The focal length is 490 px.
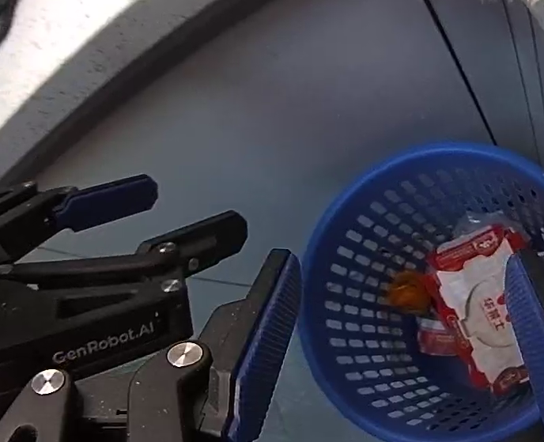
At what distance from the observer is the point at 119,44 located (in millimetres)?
233

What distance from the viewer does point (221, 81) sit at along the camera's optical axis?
31.2 centimetres

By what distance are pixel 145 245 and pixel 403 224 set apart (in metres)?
0.36

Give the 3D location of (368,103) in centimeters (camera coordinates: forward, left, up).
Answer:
(38.1, -7.7, 9.5)

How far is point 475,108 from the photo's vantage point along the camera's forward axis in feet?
1.43

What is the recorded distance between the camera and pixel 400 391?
17.47 inches

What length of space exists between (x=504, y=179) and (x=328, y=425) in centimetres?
76.1

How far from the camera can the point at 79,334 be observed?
12.6cm

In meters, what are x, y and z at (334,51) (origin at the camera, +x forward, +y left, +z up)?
(0.310, -0.039, 0.113)

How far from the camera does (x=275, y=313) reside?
4.05 inches

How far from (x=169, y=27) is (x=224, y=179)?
0.712ft

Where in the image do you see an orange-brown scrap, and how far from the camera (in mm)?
[408,290], 516 mm

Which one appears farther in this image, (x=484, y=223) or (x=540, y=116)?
(x=484, y=223)

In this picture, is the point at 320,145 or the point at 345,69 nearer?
the point at 345,69

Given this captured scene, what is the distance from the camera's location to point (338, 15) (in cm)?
27.8

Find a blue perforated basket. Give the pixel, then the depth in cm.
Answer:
(365, 241), 46.8 cm

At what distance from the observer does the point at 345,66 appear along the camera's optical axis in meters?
0.33

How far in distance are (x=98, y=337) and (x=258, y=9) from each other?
0.661ft

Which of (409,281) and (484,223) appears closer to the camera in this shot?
(484,223)

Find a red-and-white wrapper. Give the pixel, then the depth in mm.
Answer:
[477, 305], 441 mm
